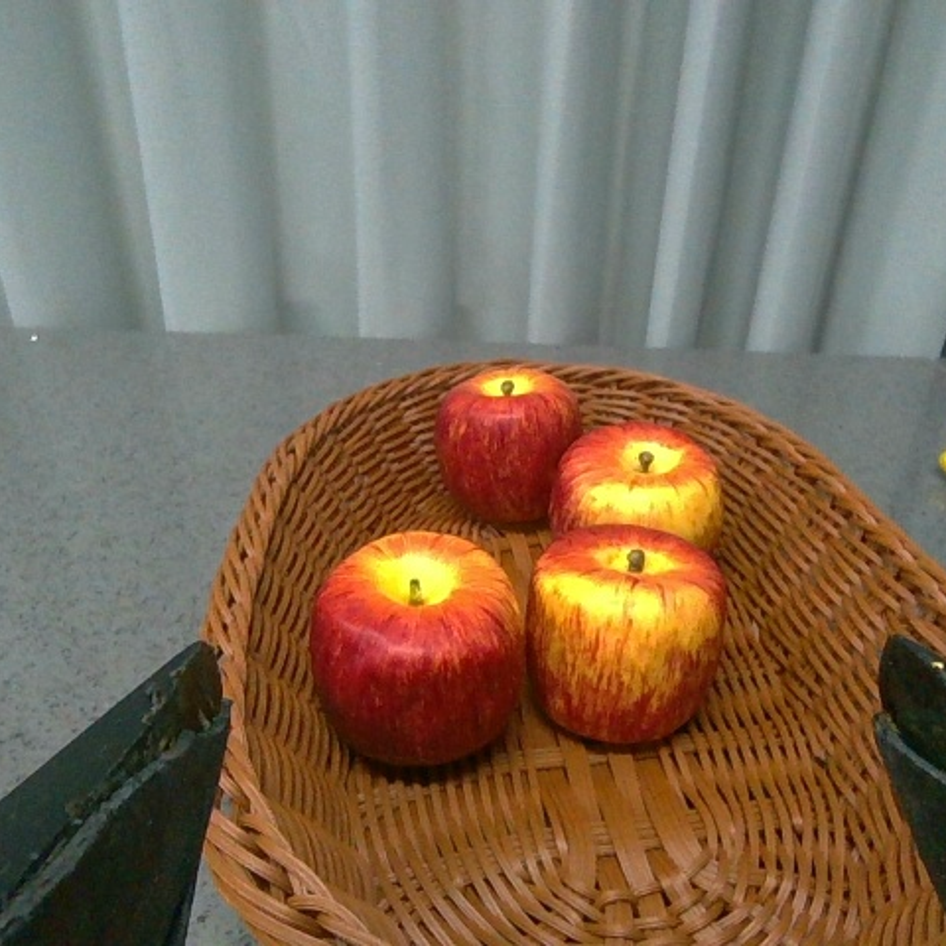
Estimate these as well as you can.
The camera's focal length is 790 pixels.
The wicker basket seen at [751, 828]: nearer than 11 cm to the end effector's fingertips? Answer: No.
What about the red-and-yellow apple seen at [507, 424], within 48 cm of the jaw tips? Answer: Yes.
